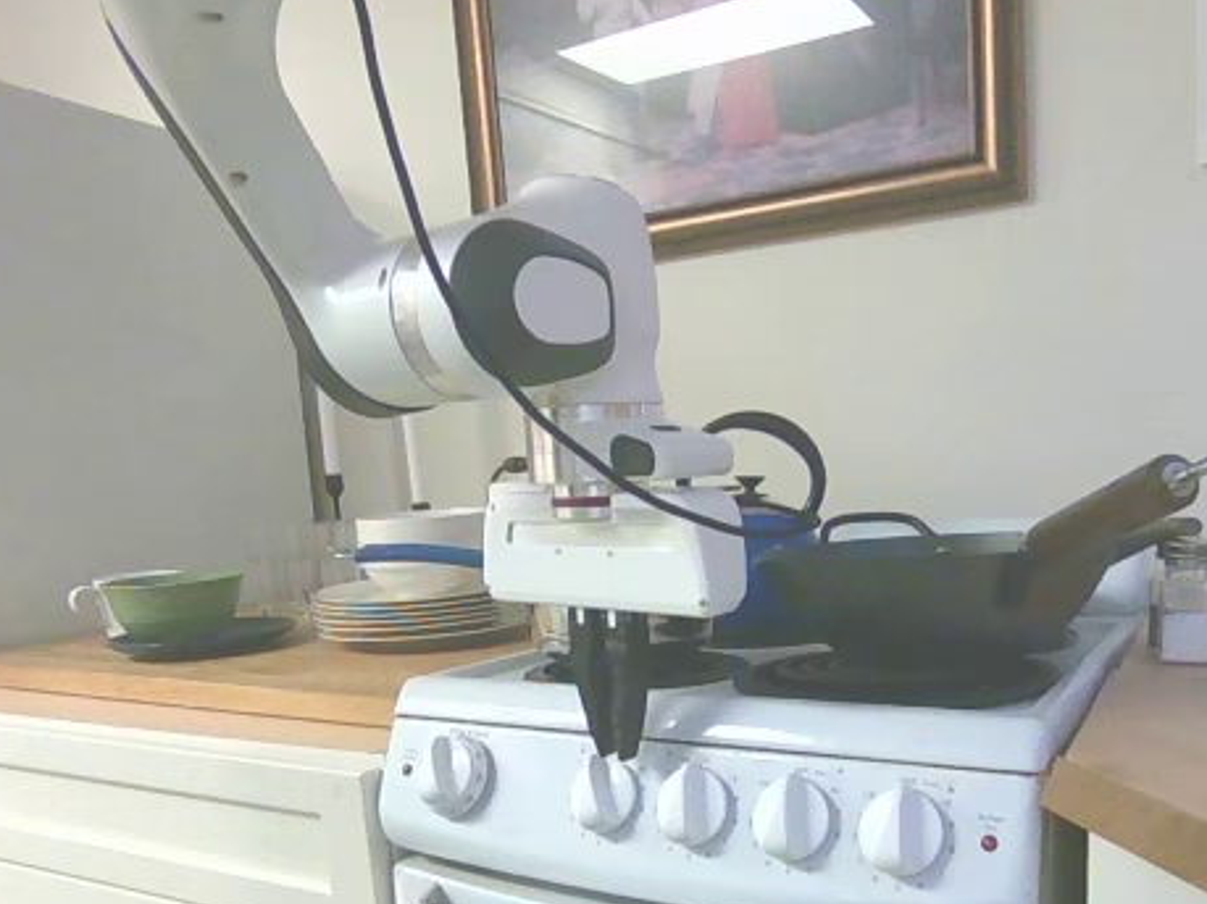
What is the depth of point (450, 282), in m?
0.516
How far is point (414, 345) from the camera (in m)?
0.542
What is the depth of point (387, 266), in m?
0.549
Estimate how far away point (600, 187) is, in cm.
59.8
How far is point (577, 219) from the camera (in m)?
0.584
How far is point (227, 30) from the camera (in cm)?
46.6
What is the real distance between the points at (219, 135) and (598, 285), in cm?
19.7
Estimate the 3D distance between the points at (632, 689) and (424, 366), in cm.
23.5
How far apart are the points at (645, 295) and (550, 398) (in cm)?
8.3
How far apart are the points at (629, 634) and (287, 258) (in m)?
0.285
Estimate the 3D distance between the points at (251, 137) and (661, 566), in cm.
30.6
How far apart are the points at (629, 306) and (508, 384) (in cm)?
10.3
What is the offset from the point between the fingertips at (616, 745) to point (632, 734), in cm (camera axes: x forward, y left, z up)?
-0.5, -1.1, 0.7
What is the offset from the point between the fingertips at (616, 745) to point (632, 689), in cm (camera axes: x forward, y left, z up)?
-1.5, -1.2, 3.7
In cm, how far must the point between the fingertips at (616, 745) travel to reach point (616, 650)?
6.8
